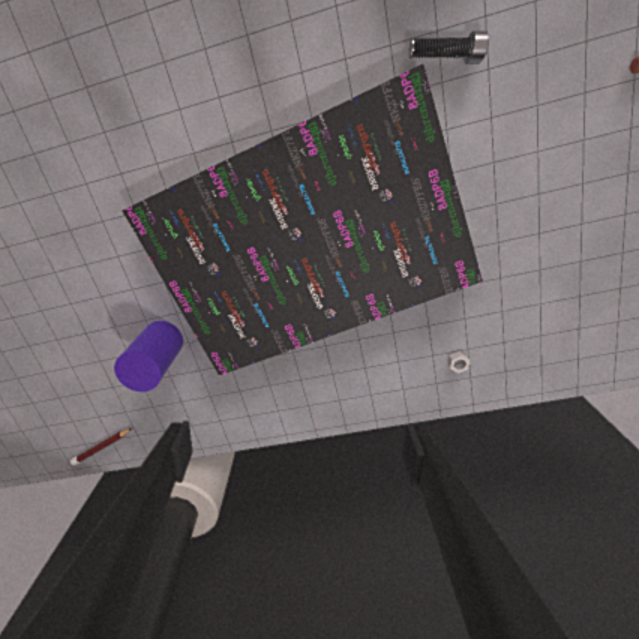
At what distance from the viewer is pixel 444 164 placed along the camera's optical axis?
275mm

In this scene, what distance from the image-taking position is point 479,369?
377mm

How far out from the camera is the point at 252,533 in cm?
67.6

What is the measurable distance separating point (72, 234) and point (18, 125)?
3.52 inches

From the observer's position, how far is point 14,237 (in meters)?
0.32

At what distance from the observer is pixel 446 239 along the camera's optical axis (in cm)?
29.8

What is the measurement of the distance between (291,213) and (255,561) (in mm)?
585

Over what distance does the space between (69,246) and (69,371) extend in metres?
0.13

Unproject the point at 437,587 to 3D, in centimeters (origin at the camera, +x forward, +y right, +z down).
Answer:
(54.9, 15.6, 36.0)

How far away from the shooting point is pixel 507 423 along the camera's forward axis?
2.570ft

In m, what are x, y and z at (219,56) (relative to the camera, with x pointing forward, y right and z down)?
(0.264, -0.072, -0.189)

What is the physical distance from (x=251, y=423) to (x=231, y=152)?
0.26 m

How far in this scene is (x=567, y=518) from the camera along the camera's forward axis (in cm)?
60.0

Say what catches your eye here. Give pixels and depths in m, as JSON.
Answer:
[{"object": "pencil", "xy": [99, 446], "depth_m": 0.407}, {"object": "nut", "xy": [458, 366], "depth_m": 0.371}, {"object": "cylinder", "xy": [149, 356], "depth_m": 0.302}, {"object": "book", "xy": [314, 228], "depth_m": 0.293}, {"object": "bolt", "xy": [452, 47], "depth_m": 0.255}]

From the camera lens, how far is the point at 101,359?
1.212ft
